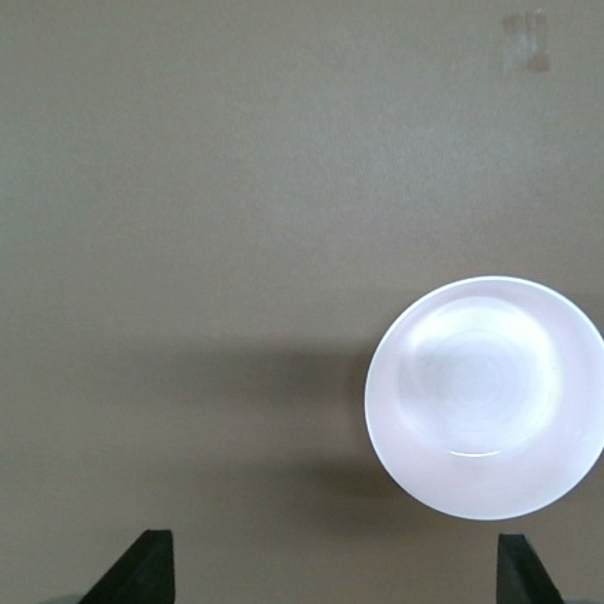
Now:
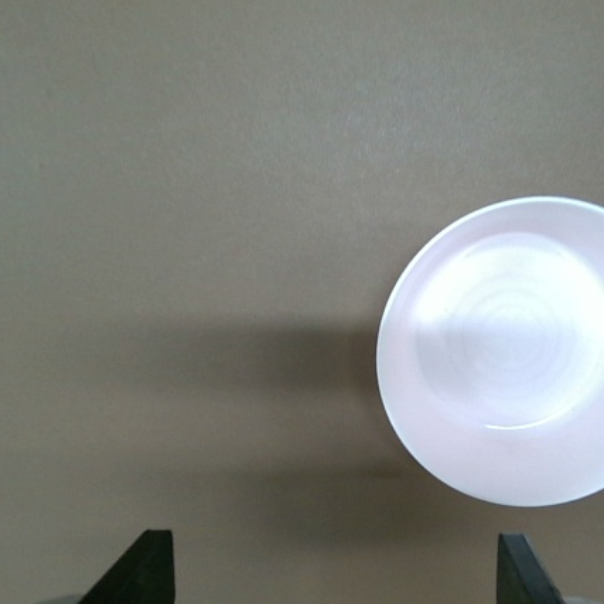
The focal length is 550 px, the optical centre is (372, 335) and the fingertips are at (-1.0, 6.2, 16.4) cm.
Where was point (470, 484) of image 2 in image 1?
[439, 501]
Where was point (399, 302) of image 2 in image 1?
[383, 352]
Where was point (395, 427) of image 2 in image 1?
[378, 453]
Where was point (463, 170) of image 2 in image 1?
[434, 246]
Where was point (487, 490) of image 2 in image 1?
[453, 506]
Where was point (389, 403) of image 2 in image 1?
[374, 434]
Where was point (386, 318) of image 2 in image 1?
[373, 366]
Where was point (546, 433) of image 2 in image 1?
[504, 459]
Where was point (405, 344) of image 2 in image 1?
[389, 386]
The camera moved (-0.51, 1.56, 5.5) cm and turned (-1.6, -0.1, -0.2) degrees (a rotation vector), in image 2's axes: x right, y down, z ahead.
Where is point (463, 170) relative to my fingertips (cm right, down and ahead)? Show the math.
Match in image 1: (434, 246)
Lens distortion: small
Corrected for the turn = (434, 246) rotated by (1.6, 0.1, 0.2) degrees = (436, 230)
Parallax in y = 230 - 170 = 60 px
Pixels from centre = 230 - 335 = -105 px
Depth = (focal length · move down - pixels from centre · move ahead) / parallax = (550 · 1.56 - (-105) · 5.5) / 60 = (858 - (-577.5)) / 60 = 1435.5 / 60 = 23.9 cm
Right of the camera = (x - centre x) · depth / focal length = (463 - 372) · 23.9 / 550 = 4.0 cm
Down from the camera = (y - centre y) · depth / focal length = (170 - 335) · 23.9 / 550 = -7.2 cm
Offset = (right, down, depth) - fingertips = (4.0, -7.2, 23.9) - (-1.0, 6.2, 16.4) = (5.0, -13.4, 7.5) cm
Is that point where the fingertips would close? no
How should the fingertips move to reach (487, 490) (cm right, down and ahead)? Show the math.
Match in image 1: (453, 506)
Lens distortion: small
Corrected for the turn = (453, 506) rotated by (1.6, 0.1, 0.2) degrees = (453, 490)
Parallax in x = 453 - 487 = -34 px
Pixels from centre = 453 - 372 = 81 px
Depth = (focal length · move right - pixels from centre · move ahead) / parallax = (550 · (-0.51) - 81 · 5.5) / (-34) = (-280.5 - 445.5) / (-34) = -726 / (-34) = 21.4 cm
Right of the camera = (x - centre x) · depth / focal length = (487 - 372) · 21.4 / 550 = 4.5 cm
Down from the camera = (y - centre y) · depth / focal length = (490 - 335) · 21.4 / 550 = 6.0 cm
Offset = (right, down, depth) - fingertips = (4.5, 6.0, 21.4) - (-1.0, 6.2, 16.4) = (5.5, -0.2, 5.0) cm
Is that point where the fingertips would close? no
